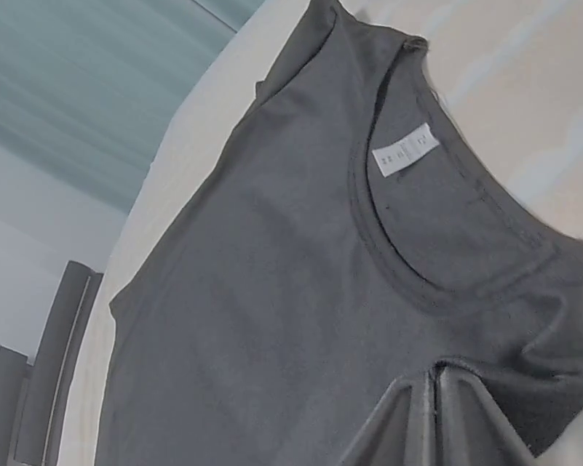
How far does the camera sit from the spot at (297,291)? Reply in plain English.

Measured from the camera, the spot at (297,291) is 21 cm away.

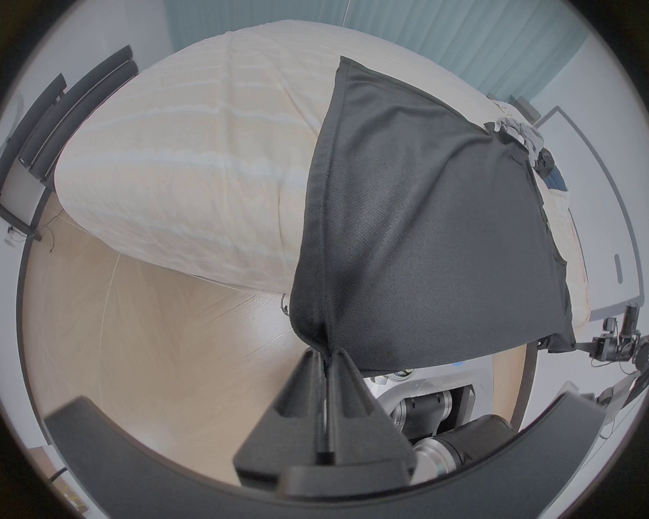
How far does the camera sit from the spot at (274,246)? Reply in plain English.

Measured from the camera, the spot at (274,246) is 15 cm away.

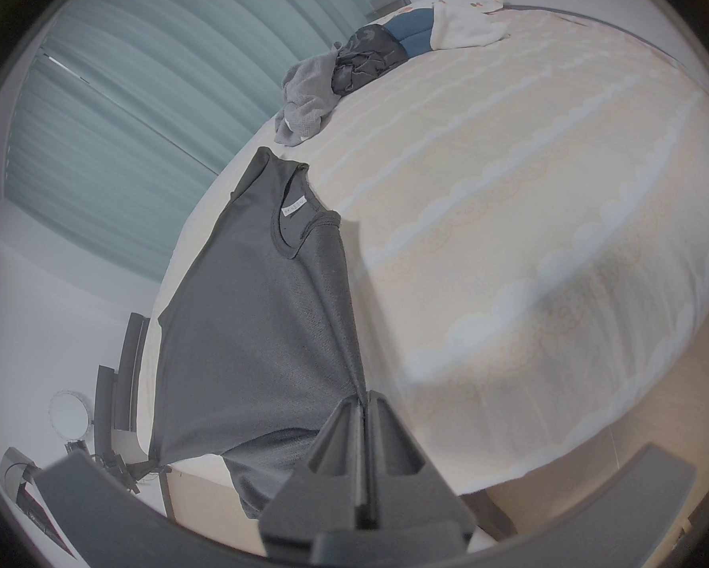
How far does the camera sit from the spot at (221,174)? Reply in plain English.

Measured from the camera, the spot at (221,174) is 99 cm away.

